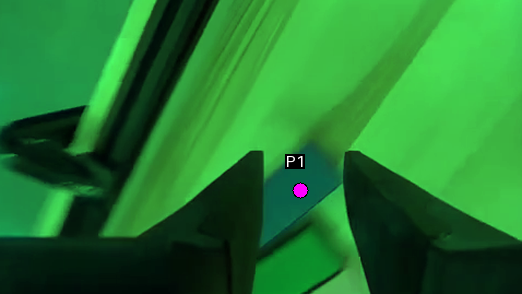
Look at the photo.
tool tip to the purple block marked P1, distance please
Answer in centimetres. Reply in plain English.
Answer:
The purple block marked P1 lies roughly 6.9 cm from the fingertips.
